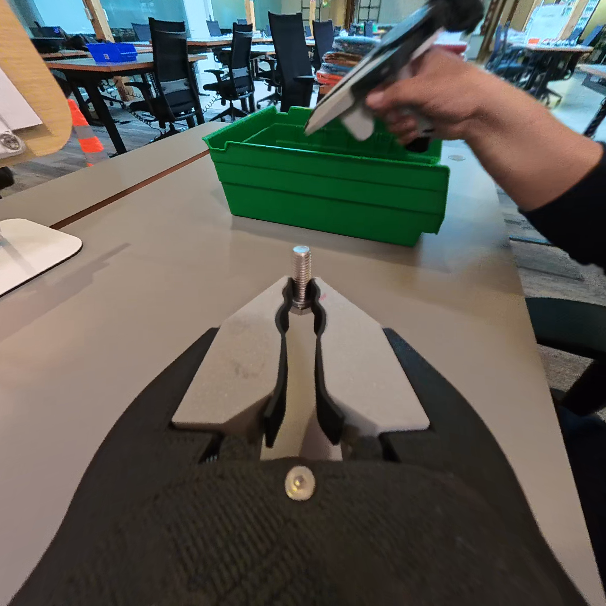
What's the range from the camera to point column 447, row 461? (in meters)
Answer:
0.057 meters
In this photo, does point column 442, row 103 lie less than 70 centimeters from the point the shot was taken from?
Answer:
yes
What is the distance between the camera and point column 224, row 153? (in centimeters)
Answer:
31.4 centimeters
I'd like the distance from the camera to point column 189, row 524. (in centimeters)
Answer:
4.4 centimeters
